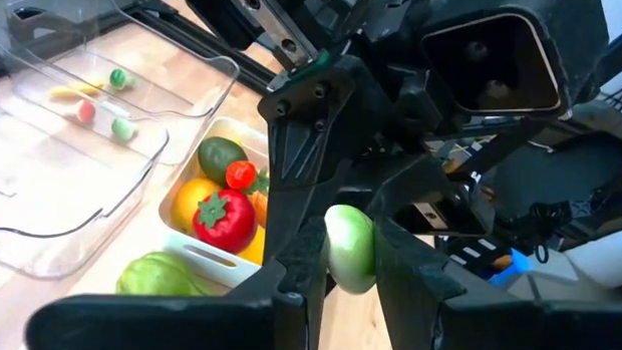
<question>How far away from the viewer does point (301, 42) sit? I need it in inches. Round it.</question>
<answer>about 5 in</answer>
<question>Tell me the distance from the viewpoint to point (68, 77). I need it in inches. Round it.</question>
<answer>about 18 in</answer>
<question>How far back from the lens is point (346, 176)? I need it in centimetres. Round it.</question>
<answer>about 14 cm</answer>
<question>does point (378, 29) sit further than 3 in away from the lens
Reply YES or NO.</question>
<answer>YES</answer>
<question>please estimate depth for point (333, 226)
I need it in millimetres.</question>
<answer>about 100 mm</answer>
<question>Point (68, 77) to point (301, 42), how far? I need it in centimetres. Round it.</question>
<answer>about 48 cm</answer>
